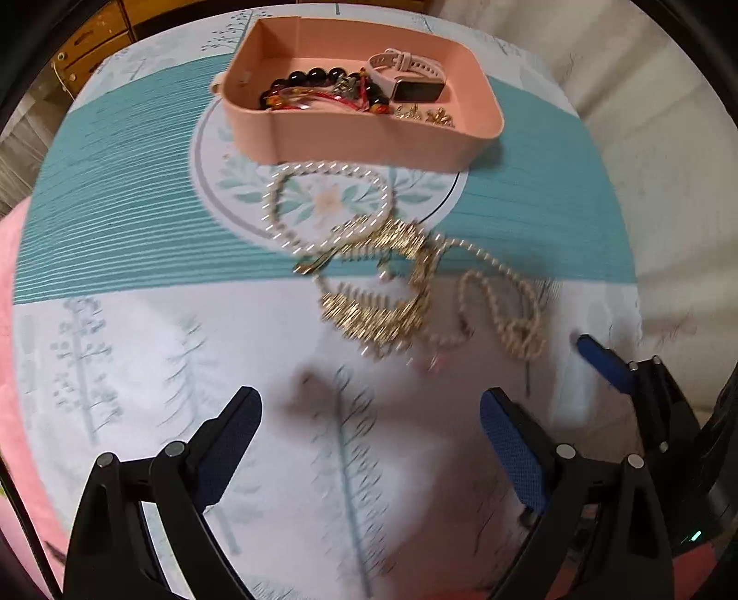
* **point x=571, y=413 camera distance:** 180 mm
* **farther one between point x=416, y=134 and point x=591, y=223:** point x=591, y=223
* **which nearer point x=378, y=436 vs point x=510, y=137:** point x=378, y=436
